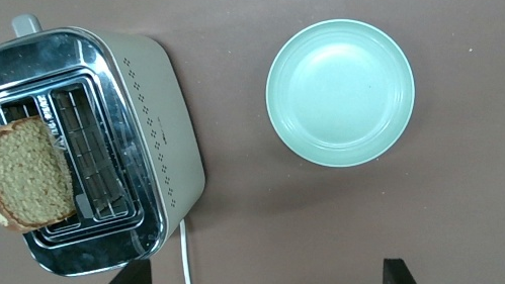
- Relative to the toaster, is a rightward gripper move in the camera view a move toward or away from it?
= away from
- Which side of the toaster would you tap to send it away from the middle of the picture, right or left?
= right
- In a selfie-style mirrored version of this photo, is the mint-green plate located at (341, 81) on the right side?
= no
